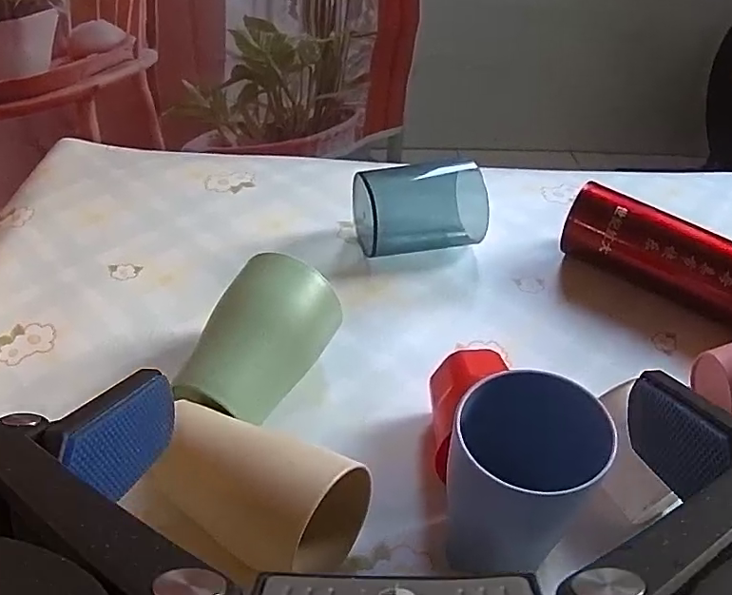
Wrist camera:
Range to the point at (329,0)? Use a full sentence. From the viewpoint of this photo, the point at (329,0) is 105.7 centimeters away.
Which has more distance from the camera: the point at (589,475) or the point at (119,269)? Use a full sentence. Of the point at (119,269) and the point at (589,475), the one sitting further away is the point at (119,269).
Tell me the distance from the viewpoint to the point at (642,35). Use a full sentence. The camera is separated from the point at (642,35) by 150.2 centimeters.
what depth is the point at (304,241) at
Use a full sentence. The image puts the point at (304,241) at a depth of 55.1 centimeters.
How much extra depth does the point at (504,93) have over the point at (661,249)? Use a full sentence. Depth-wise, the point at (504,93) exceeds the point at (661,249) by 109.8 centimeters.
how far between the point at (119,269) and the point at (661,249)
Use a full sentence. Between the point at (119,269) and the point at (661,249), the distance is 40.1 centimeters.
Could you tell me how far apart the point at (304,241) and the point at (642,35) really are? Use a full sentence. Between the point at (304,241) and the point at (642,35), the distance is 130.7 centimeters.
